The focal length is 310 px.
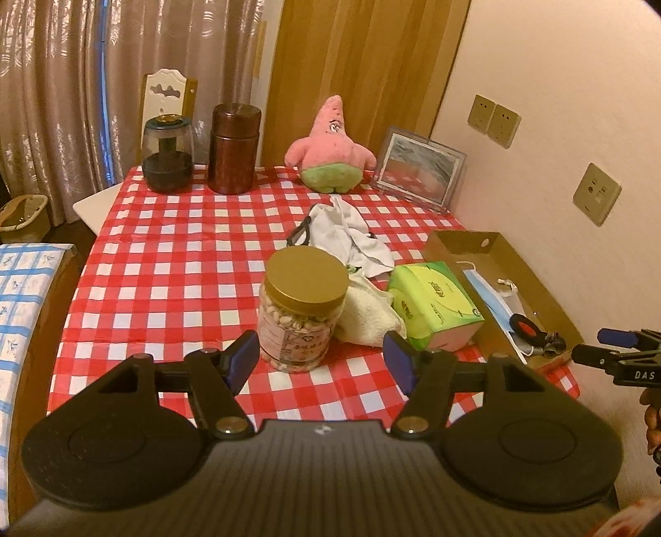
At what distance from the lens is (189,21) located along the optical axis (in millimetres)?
1048

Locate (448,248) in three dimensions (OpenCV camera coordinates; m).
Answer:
(0.271, -0.030, 0.629)

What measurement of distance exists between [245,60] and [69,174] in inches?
47.63

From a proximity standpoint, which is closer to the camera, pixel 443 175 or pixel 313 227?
pixel 313 227

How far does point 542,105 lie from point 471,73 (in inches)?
10.42

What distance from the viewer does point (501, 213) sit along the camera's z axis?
2.100 feet

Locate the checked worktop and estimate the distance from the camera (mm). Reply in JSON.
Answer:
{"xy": [174, 256], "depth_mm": 493}

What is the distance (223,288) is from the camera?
18.36 inches

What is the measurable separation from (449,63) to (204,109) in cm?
118.4

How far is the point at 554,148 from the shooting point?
470mm

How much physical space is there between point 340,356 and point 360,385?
5.0 cm

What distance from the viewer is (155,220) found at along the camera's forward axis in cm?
55.2

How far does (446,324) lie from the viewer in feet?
1.240

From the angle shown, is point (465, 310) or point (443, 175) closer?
point (465, 310)

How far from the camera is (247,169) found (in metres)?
0.661

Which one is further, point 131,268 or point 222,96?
point 222,96

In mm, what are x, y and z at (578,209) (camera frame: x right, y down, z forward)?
(489, -102, 436)

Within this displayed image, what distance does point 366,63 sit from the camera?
0.678 m
